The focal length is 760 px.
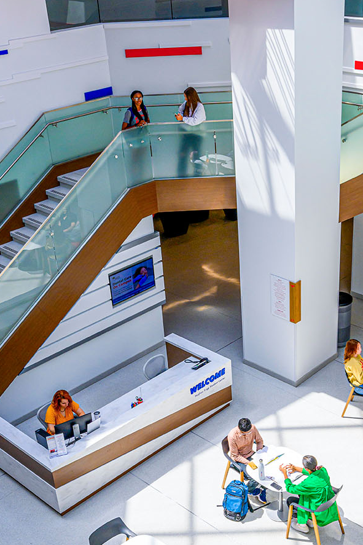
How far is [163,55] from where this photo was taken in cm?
1258

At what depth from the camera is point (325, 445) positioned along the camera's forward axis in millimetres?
8746

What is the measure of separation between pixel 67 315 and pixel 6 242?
1574 mm

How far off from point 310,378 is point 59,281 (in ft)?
11.7

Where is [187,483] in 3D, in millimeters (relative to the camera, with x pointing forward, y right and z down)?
(8337, 70, 2363)

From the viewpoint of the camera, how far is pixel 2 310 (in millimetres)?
9309

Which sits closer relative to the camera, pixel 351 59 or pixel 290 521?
pixel 290 521

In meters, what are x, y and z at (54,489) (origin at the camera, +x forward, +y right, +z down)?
(7.89, -1.32, 2.27)

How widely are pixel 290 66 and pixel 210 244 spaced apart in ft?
22.4

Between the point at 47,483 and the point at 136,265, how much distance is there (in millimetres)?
3835

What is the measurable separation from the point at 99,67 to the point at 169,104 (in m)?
1.66

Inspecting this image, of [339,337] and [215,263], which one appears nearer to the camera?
[339,337]

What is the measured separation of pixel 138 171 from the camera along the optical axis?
33.5 ft

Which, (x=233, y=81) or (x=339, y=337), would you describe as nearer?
(x=233, y=81)

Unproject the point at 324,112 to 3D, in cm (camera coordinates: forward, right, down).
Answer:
(899, 170, -187)

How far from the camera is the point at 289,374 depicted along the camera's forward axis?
10.0m

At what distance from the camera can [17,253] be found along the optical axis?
9588mm

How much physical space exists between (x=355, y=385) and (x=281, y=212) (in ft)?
7.61

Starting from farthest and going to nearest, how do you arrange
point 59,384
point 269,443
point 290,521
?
point 59,384
point 269,443
point 290,521

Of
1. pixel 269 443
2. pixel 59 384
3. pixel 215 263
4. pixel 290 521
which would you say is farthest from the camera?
pixel 215 263

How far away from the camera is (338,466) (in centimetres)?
839

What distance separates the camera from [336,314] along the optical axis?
33.8 ft

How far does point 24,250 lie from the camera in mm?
9318
